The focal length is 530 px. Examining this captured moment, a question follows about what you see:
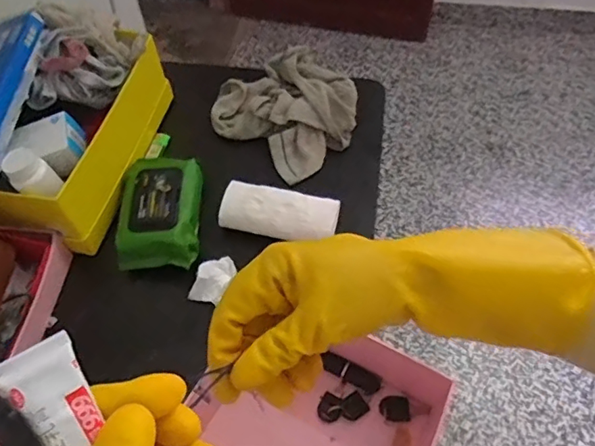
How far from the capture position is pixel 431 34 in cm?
202.8

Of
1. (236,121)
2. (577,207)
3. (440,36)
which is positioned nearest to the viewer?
(236,121)

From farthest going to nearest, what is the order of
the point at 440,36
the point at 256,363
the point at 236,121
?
1. the point at 440,36
2. the point at 236,121
3. the point at 256,363

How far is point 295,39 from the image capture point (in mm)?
2058

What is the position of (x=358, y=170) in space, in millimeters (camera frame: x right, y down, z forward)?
(92, -79, 788)

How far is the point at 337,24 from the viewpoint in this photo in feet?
7.346

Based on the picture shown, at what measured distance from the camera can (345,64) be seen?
6.487 ft

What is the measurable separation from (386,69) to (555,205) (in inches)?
30.41

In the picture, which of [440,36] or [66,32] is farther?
[440,36]

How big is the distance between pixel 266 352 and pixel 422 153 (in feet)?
4.984

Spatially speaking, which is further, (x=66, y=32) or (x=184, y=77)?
(x=184, y=77)

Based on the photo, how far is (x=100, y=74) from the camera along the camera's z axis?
0.696m

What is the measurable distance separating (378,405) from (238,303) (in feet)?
1.087

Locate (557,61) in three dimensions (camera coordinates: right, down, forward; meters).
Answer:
(0.936, -0.583, 1.893)

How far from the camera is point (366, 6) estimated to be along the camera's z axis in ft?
6.726

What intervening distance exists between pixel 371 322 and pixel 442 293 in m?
0.044

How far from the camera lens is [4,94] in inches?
24.39

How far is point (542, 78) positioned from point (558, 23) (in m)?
0.241

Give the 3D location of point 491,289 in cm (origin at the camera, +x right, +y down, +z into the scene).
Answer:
(10.9, 3.7, 29.5)

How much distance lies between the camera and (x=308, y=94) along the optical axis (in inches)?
30.27

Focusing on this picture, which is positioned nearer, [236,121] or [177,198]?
[177,198]

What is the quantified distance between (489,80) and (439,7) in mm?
383

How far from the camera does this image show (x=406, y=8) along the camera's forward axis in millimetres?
2076
